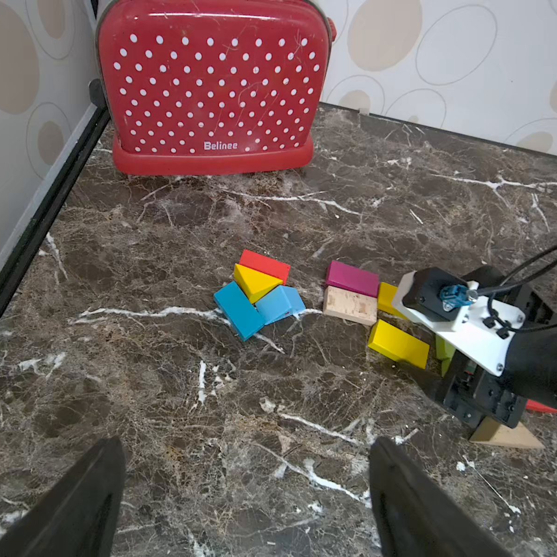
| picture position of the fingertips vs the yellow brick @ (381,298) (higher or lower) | lower |
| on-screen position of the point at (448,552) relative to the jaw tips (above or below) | below |
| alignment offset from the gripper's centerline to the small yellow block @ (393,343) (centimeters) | right: 16.8 and down: 12.9 |
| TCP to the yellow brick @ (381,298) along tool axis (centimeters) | 25.9 |
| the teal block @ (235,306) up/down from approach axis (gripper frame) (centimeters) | down: 9.6 |
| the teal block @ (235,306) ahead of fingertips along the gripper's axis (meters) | 0.236 |
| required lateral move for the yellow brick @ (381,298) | right |
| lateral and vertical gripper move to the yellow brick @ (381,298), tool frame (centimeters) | right: 16.6 and down: 10.0 |
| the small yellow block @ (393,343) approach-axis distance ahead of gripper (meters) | 0.216 |
